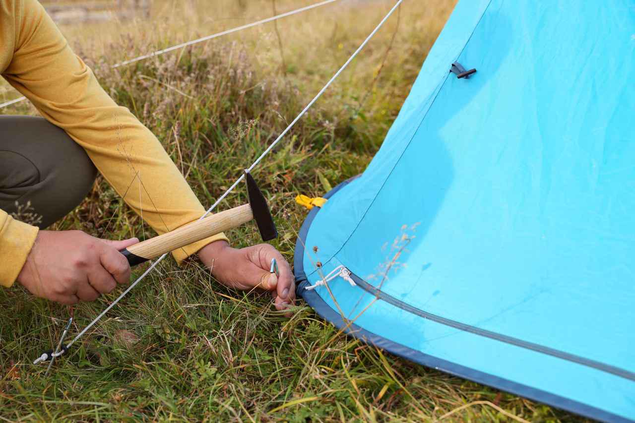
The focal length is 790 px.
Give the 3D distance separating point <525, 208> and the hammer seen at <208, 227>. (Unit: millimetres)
About 366 millimetres, straight-line.
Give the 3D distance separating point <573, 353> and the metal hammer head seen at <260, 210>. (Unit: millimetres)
About 377 millimetres, straight-line.
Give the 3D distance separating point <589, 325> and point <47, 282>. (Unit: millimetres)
About 572 millimetres, straight-line.
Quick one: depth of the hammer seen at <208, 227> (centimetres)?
91.0 centimetres from the camera.
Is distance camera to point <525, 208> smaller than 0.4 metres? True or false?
False.
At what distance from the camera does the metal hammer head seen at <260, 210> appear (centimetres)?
Somewhere near 91.9 centimetres.
